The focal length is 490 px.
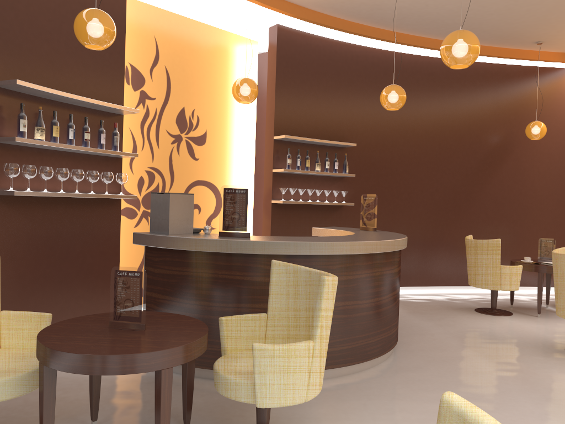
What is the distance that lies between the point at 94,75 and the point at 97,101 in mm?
419

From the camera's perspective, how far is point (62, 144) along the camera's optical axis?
13.8 feet

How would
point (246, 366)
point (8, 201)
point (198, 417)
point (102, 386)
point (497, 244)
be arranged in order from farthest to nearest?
point (497, 244)
point (8, 201)
point (102, 386)
point (198, 417)
point (246, 366)

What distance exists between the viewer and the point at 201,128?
6719mm

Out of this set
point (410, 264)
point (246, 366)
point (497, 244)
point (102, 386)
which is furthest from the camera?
point (410, 264)

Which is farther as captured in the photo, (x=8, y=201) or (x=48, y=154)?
(x=48, y=154)

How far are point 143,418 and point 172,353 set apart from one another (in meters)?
1.03

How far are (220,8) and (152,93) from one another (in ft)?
4.69

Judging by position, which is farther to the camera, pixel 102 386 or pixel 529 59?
pixel 529 59

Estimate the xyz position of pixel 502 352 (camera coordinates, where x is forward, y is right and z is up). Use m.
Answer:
(4.77, 2.15, -1.37)

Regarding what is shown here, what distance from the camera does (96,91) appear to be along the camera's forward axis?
4.81 meters

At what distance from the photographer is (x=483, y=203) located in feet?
26.6

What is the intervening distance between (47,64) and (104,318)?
264 cm

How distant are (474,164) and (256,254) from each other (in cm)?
562

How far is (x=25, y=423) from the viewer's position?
117 inches

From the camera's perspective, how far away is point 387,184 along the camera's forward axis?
767cm

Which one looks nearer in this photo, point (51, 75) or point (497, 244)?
point (51, 75)

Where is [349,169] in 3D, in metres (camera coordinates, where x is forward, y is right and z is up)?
(7.38, 1.01, 0.64)

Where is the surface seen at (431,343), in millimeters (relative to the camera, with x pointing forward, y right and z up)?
(4998, 1524, -1344)

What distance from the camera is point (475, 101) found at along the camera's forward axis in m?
8.04

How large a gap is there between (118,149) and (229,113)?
2.48 meters

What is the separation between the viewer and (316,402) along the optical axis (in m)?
3.43

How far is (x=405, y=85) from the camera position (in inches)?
304
